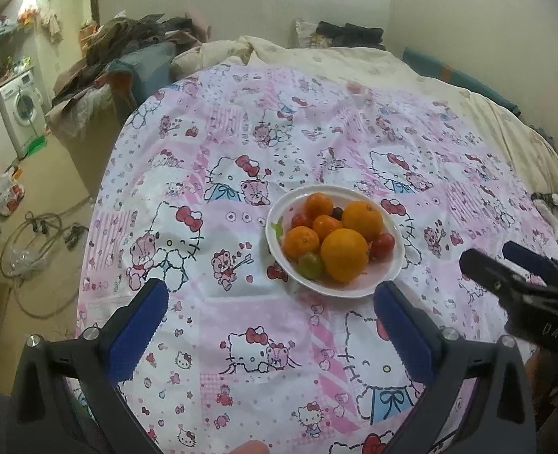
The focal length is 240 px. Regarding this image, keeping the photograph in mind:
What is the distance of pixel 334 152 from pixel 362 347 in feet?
1.202

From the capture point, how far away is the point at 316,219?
32.8 centimetres

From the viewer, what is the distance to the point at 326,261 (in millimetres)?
276

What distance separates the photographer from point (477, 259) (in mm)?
118

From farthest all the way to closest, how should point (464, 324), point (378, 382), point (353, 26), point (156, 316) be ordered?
1. point (353, 26)
2. point (464, 324)
3. point (378, 382)
4. point (156, 316)

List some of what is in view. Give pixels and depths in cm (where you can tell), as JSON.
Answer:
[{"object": "washing machine", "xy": [25, 110]}, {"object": "green grape", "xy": [310, 264], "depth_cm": 28.0}, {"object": "white plate", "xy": [395, 270], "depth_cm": 29.1}, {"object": "cloth", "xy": [268, 147], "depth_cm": 47.8}]

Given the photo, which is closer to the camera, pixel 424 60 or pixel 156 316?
pixel 156 316

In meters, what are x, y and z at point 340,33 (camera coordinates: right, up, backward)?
(0.411, 1.228, -1.170)

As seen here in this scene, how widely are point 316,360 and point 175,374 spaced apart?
0.474ft

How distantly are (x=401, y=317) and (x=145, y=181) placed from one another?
1.343ft

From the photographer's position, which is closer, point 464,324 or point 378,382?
point 378,382

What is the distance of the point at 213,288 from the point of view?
267 millimetres

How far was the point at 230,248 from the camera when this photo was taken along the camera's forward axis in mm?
299

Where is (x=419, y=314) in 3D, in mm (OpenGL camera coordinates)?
(54, -34, -79)

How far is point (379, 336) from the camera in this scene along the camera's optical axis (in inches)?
9.77

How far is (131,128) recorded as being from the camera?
14.99 inches

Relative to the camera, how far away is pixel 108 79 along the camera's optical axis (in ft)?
1.088

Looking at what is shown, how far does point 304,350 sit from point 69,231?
3.967 feet
